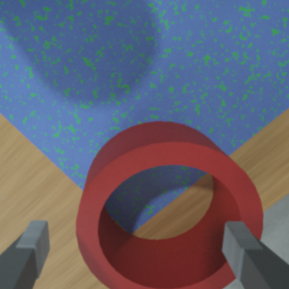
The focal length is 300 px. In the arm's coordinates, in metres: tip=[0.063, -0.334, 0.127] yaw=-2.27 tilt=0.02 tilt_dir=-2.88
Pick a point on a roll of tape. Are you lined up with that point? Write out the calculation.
Roll of tape: pixel (177, 257)
Where the gripper would land: (130, 179)
Error right in the picture ≈ 0.030 m
Error up in the picture ≈ -0.045 m
Picture right, in the arm's axes = (cos(yaw), sin(yaw)) = (cos(-2.27), sin(-2.27)) = (-0.644, -0.765)
Picture up, in the arm's axes = (-sin(yaw), cos(yaw)) = (0.765, -0.644)
Move = error right × picture right + error up × picture up = 0.030 × (-0.644, -0.765) + (-0.045) × (0.765, -0.644) = (-0.054, 0.006) m
Goal = tip + move = (0.063, -0.334) + (-0.054, 0.006) = (0.009, -0.328) m
Distance to move = √((-0.054)² + 0.006²) = 0.054 m
Lined up (within 0.02 m)? 0.054 ≥ 0.02, so no
